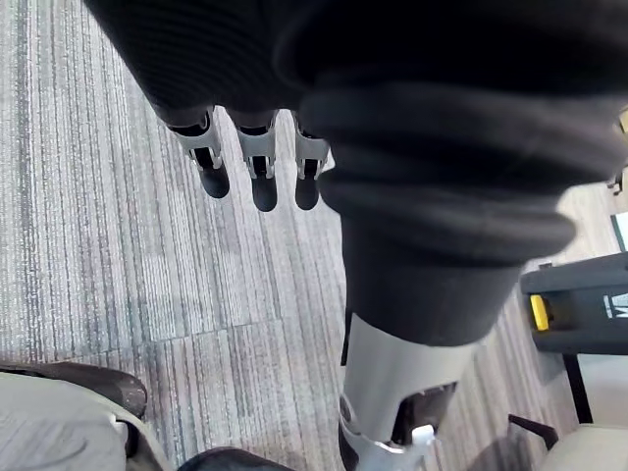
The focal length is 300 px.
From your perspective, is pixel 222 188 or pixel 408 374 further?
pixel 222 188

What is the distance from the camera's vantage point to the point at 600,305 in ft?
3.016

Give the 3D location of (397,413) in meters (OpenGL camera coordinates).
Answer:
(0.021, -0.046, -0.082)

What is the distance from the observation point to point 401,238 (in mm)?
61

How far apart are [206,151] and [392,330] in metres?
0.115

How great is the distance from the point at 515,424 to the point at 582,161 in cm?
104.8

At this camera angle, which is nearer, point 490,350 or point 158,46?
point 158,46

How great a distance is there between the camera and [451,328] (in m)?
0.067

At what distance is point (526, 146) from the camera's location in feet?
0.157

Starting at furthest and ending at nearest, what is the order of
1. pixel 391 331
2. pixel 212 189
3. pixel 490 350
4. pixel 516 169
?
1. pixel 490 350
2. pixel 212 189
3. pixel 391 331
4. pixel 516 169

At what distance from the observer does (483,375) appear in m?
0.794

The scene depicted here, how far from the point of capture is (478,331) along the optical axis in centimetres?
7.1

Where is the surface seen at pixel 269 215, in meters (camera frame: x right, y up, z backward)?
(-0.094, 0.053, -0.530)

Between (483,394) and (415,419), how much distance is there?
2.892 feet

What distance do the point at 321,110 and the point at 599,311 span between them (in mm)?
1237

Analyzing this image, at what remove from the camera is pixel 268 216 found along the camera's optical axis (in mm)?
528

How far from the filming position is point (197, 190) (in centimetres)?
47.1

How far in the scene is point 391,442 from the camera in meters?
0.085

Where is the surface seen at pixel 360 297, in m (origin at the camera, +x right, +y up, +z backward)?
(0.010, -0.014, -0.075)

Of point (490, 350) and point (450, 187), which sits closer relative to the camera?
point (450, 187)

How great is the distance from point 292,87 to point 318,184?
0.074ft

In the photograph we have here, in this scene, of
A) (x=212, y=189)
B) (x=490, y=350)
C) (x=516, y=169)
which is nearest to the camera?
(x=516, y=169)
